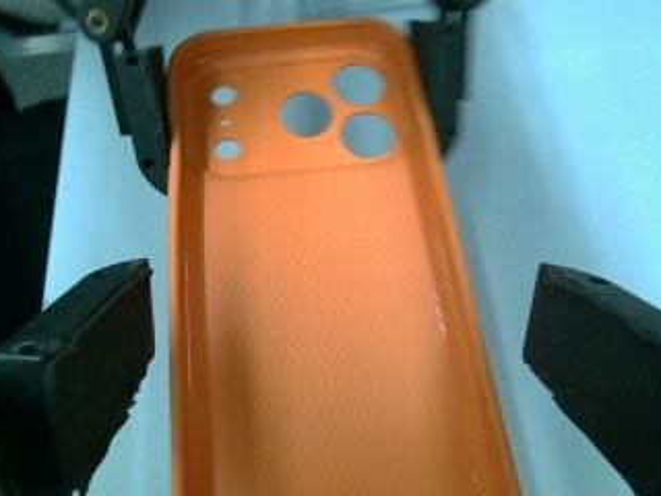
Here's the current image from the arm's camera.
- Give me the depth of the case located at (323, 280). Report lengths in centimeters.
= 12.3
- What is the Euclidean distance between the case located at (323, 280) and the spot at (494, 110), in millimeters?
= 158
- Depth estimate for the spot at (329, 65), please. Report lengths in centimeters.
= 15.5
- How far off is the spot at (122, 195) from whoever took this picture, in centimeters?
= 21.7
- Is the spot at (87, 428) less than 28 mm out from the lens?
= no
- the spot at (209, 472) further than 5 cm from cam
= yes
